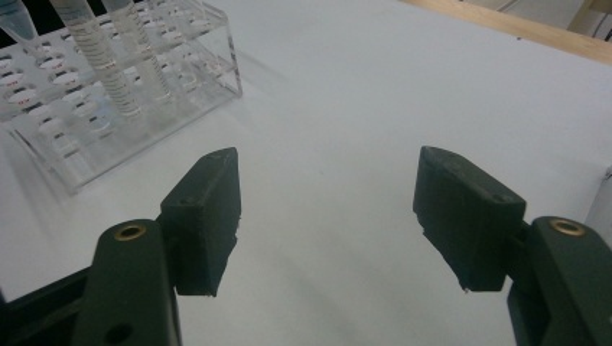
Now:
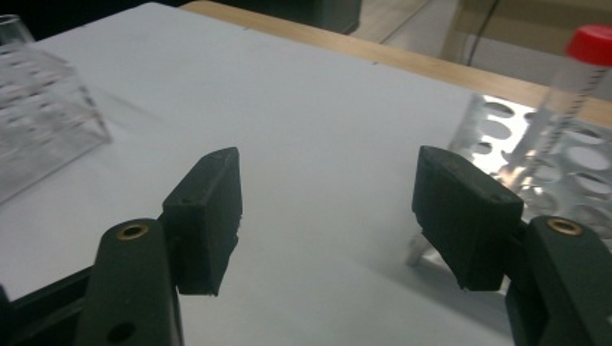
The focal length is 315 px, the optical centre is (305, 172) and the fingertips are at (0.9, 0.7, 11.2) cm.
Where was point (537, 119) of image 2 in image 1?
out of view
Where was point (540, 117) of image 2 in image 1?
out of view
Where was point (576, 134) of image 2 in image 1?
out of view
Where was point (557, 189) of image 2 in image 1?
out of view
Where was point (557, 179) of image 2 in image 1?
out of view
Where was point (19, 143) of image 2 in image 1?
[171, 88]
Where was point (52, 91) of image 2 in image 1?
[200, 41]
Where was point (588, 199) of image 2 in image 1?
out of view
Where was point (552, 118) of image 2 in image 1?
out of view
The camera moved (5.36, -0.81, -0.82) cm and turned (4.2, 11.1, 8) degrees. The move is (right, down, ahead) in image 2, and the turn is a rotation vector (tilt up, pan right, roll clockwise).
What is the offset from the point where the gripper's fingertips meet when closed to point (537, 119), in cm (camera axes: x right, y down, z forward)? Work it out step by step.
In image 1: out of view, so can't triangulate
Depth: about 16.2 cm
Right of the camera: about 12.1 cm
Down from the camera: about -2.8 cm
Offset = (right, down, depth) - fingertips = (12.1, -2.8, 16.2) - (0.9, 0.7, 11.2) = (11.2, -3.5, 5.0) cm
Between the fingers? no
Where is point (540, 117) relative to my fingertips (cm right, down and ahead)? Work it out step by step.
In image 1: out of view, so can't triangulate
Depth: about 16.0 cm
Right of the camera: about 12.1 cm
Down from the camera: about -2.9 cm
Offset = (right, down, depth) - fingertips = (12.1, -2.9, 16.0) - (0.9, 0.7, 11.2) = (11.2, -3.6, 4.8) cm
Between the fingers? no
